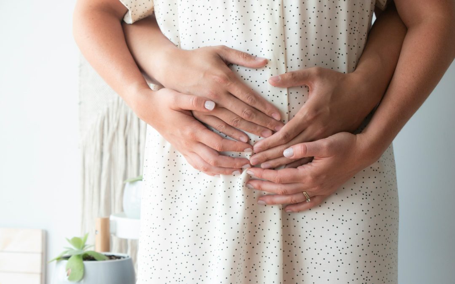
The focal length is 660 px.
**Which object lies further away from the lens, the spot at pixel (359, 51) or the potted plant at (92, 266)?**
The potted plant at (92, 266).

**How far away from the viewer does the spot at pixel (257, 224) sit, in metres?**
0.88 metres.

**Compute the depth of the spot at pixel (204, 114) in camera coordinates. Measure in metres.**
0.87 metres.

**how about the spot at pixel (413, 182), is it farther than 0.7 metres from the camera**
Yes.

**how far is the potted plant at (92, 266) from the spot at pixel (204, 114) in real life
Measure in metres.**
0.58 metres.

